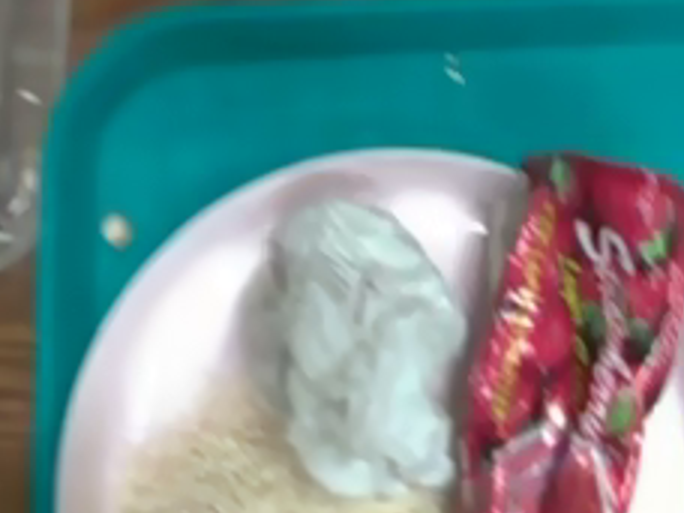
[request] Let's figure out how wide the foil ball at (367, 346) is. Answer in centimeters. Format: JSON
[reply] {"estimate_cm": 5.0}
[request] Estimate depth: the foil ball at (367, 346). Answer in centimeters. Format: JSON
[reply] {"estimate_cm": 26.0}
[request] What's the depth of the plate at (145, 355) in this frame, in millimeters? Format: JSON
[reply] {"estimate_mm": 279}
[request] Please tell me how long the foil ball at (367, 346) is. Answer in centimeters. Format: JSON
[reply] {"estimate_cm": 7.9}
